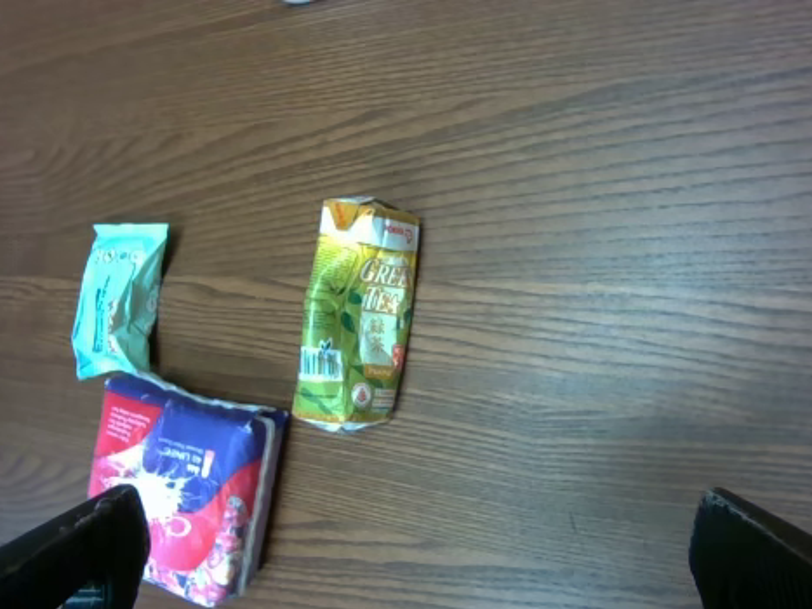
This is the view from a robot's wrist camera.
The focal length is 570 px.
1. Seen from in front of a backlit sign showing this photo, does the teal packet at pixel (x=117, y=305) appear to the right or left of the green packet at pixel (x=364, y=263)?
left
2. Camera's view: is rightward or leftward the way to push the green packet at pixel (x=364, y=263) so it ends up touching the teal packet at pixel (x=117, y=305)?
leftward
